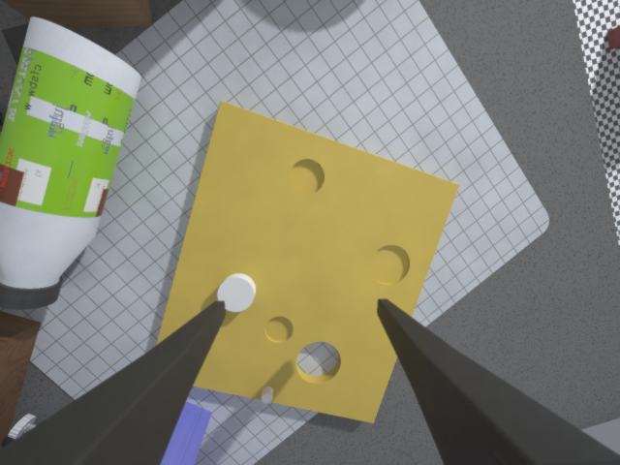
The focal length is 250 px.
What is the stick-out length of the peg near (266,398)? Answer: Approximately 0.8 centimetres.
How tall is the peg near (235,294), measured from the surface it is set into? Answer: Approximately 1.0 centimetres.
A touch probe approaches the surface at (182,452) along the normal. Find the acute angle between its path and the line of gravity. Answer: Approximately 90°.
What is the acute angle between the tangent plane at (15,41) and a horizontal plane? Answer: Approximately 0°.
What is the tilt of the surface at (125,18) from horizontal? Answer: Approximately 90°.
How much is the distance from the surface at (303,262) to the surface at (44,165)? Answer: Approximately 15.9 centimetres.
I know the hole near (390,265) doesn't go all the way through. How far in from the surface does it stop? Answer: Approximately 0.3 centimetres.
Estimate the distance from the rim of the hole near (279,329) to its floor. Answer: Approximately 0.3 centimetres.
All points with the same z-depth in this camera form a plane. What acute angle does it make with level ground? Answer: Approximately 9°.
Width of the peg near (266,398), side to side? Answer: Approximately 0.8 centimetres.
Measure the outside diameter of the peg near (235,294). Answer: Approximately 2.6 centimetres.
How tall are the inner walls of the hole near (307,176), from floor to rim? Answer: Approximately 0.4 centimetres.
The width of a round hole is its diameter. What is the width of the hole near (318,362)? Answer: Approximately 3.7 centimetres.
